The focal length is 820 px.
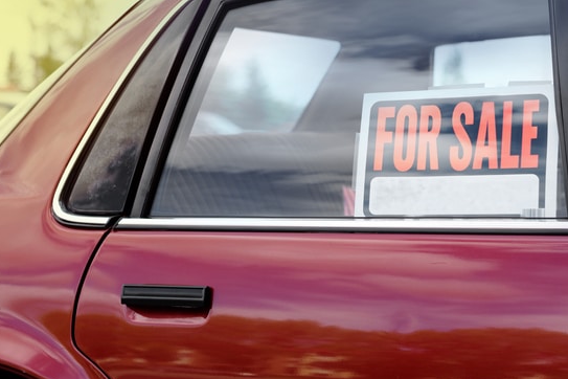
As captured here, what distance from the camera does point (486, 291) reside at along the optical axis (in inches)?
52.0

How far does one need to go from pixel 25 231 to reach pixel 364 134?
689 millimetres

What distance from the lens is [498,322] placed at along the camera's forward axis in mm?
1297

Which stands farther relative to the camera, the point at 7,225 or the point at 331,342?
the point at 7,225

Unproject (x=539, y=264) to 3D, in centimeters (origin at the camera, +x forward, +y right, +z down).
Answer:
(131, 41, 12)

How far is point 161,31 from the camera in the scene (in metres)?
1.73

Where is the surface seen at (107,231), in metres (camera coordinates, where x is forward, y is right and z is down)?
(1.57, -0.34, 0.08)

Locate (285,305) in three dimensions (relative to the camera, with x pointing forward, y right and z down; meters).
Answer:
(1.41, 0.00, 0.20)

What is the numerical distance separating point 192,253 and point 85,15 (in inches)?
746

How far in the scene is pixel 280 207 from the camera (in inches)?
60.1

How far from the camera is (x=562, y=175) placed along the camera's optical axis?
1377mm

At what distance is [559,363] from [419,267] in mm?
259

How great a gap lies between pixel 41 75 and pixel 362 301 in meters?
19.6

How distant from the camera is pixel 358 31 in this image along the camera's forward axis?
5.39 feet

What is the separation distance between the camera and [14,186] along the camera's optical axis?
1.70m

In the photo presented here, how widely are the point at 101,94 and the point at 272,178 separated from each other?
1.40 ft

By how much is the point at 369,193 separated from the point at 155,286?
0.42m

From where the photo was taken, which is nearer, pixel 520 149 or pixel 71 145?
pixel 520 149

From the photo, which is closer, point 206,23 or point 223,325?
point 223,325

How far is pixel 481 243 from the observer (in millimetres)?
1362

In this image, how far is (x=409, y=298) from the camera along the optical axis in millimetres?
1347
